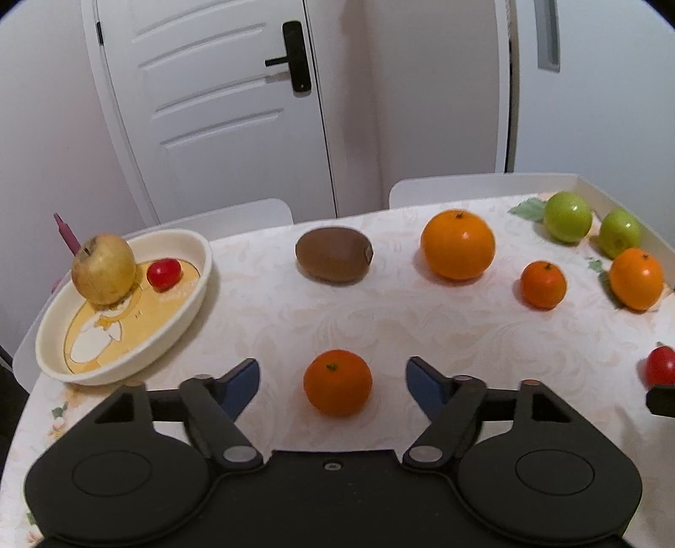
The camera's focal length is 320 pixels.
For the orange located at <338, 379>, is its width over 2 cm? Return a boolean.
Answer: true
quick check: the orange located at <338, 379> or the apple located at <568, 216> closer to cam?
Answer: orange
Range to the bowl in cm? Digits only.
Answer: 29.0
